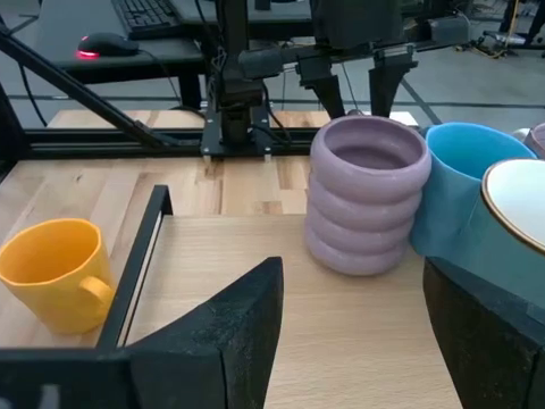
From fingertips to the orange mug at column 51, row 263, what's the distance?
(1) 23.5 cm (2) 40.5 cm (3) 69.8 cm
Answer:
2
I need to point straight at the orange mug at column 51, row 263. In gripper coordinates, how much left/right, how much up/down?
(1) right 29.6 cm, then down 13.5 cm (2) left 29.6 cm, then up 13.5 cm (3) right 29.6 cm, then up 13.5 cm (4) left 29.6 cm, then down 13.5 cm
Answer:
4
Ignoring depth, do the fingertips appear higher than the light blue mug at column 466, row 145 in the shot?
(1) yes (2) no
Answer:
2
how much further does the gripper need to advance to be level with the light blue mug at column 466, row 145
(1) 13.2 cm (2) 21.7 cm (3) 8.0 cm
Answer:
2
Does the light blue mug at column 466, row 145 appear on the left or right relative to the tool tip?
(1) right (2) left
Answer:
1
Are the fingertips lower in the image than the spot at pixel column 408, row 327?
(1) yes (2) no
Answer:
2
